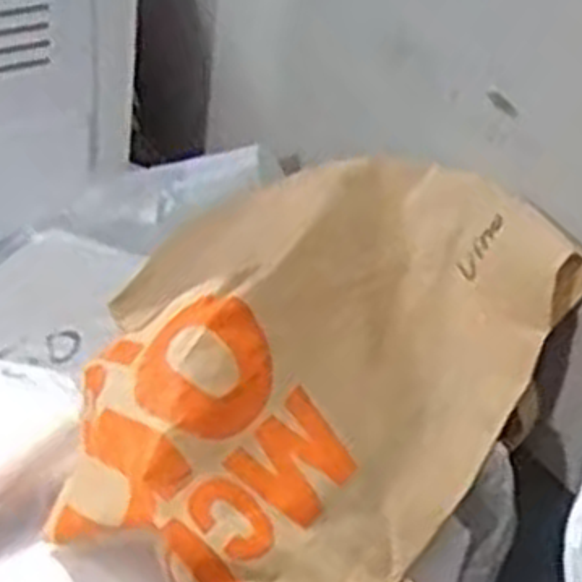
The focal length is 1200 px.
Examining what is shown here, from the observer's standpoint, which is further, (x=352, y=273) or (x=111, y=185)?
(x=111, y=185)

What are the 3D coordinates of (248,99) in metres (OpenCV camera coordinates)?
(-0.038, -0.168, 1.062)

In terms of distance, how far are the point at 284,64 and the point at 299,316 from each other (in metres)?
0.335

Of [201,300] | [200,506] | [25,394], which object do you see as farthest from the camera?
[25,394]

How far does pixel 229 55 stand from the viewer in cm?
108.9

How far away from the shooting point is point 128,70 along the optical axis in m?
1.018

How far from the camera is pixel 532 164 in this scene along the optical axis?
0.823 meters

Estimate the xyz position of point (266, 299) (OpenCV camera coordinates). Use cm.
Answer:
(-1.5, 0.5, 75.6)

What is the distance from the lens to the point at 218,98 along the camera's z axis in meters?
1.111

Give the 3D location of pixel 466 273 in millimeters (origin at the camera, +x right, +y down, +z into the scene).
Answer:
(117, -12, 835)

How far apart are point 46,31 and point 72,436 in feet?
1.169

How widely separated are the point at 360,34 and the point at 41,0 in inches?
10.11

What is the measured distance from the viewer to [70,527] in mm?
683

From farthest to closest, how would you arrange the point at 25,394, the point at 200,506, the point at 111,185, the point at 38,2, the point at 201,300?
the point at 111,185, the point at 38,2, the point at 25,394, the point at 201,300, the point at 200,506

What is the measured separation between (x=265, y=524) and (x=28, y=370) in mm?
238

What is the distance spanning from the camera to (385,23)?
0.972 meters

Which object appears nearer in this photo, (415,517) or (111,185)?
(415,517)

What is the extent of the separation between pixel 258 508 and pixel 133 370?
0.379ft

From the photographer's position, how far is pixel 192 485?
67.0 centimetres

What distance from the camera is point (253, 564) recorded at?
65.0 cm

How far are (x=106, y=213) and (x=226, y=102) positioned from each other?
0.163 m

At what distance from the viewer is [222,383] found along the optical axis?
0.713m

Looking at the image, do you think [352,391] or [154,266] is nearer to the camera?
[352,391]
